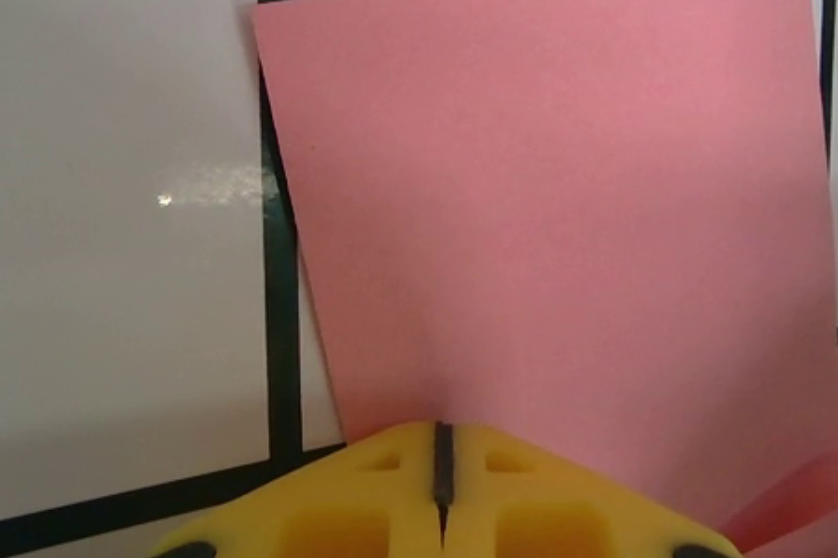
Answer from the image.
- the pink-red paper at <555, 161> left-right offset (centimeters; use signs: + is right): 1.5
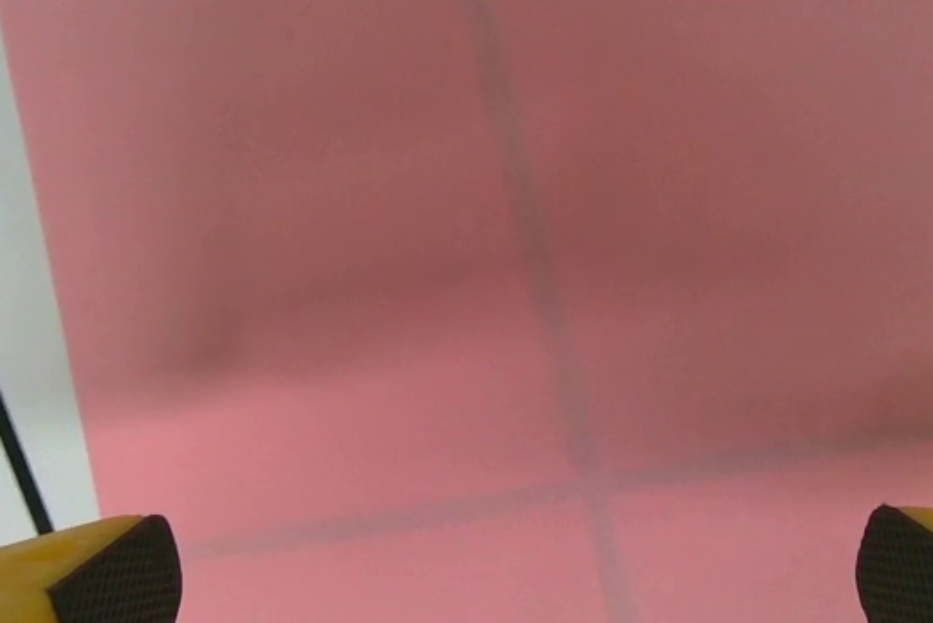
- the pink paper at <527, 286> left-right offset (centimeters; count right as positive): 0.2
